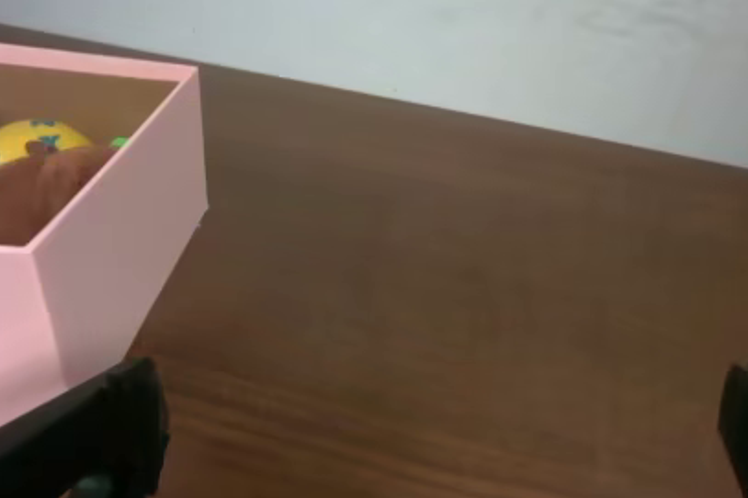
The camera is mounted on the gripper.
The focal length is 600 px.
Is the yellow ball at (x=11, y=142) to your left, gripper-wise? Yep
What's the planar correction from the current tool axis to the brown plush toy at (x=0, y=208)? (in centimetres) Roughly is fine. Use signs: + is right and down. [-21, 6]
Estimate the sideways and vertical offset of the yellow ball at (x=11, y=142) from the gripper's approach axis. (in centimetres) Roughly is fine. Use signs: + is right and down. [-25, 5]
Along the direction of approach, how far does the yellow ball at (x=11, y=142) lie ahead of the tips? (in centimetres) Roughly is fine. 23
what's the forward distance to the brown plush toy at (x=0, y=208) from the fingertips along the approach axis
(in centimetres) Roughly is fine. 17
